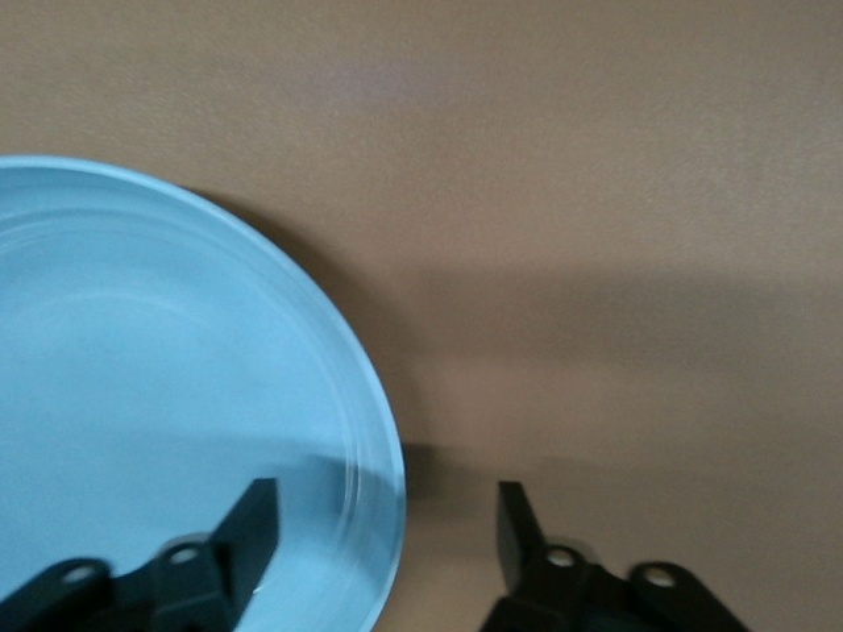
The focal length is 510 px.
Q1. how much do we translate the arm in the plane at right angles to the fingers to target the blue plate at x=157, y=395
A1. 78 mm to the left, then 33 mm up

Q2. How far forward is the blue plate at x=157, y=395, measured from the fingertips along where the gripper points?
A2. 10 mm

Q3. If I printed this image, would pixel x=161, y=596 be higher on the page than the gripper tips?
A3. no

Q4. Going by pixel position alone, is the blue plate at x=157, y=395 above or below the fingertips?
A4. above

